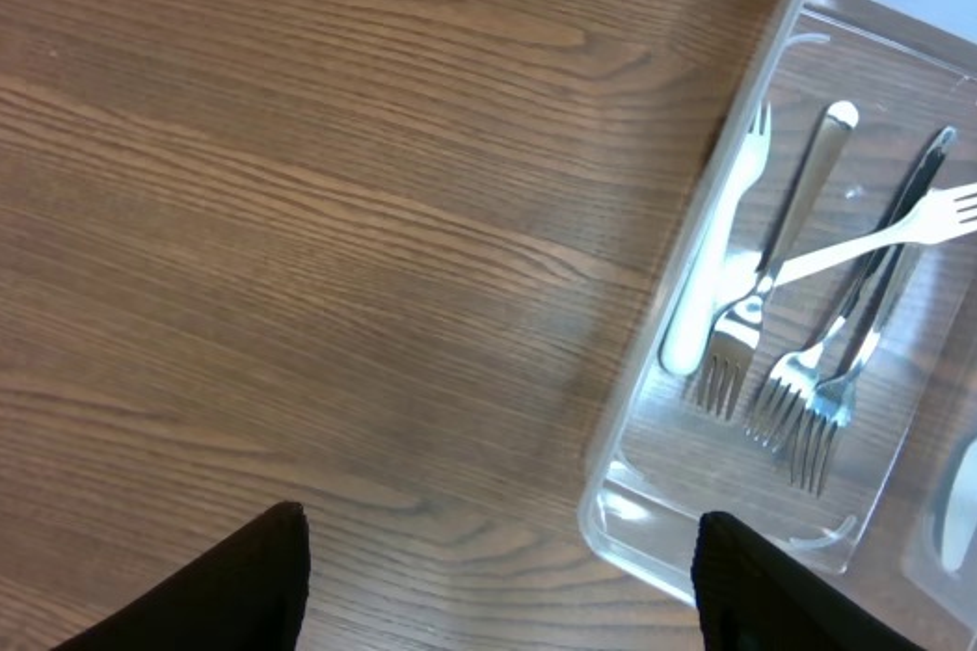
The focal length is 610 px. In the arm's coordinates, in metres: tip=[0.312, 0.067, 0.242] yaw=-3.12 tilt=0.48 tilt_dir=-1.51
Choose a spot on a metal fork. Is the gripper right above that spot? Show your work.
Metal fork: pixel (736, 332)
Where the gripper would land: (511, 388)
Gap right in the picture ≈ 0.127 m
Gap up in the picture ≈ 0.033 m
Picture right, in the arm's axes = (cos(yaw), sin(yaw)) = (cos(-3.12), sin(-3.12)) = (-1.000, -0.022)
Picture up, in the arm's axes = (-sin(yaw), cos(yaw)) = (0.022, -1.000)
Move = gap right × picture right + gap up × picture up = 0.127 × (-1.000, -0.022) + 0.033 × (0.022, -1.000) = (-0.126, -0.036) m
New position = tip + move = (0.312, 0.067) + (-0.126, -0.036) = (0.186, 0.031) m
Distance to move = √((-0.126)² + (-0.036)²) = 0.131 m
Lined up (within 0.02 m)? 0.131 ≥ 0.02, so no
